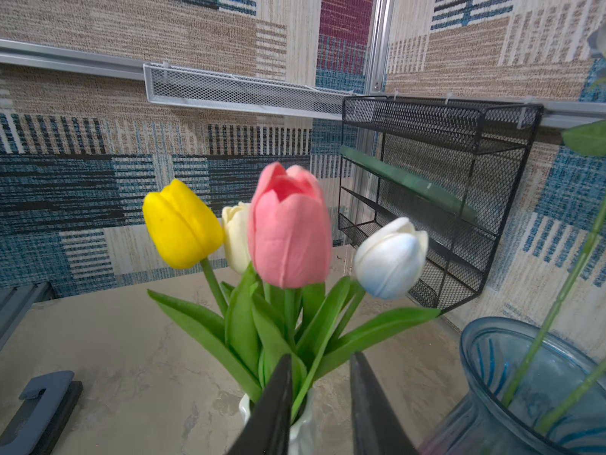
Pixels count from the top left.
Camera-to-spot at pixel <260, 74> range? 56.4 cm.
Measure how far the spot at pixel <68, 363> and the spot at pixel <305, 133> are from each other. 59.9 cm.
Are the camera and the spot at pixel <304, 185> separated by more than 20 cm? Write 1 for yes and 0 for no. 0
What depth would a depth sensor at the camera report for the spot at pixel <30, 83>? 45.1 cm.
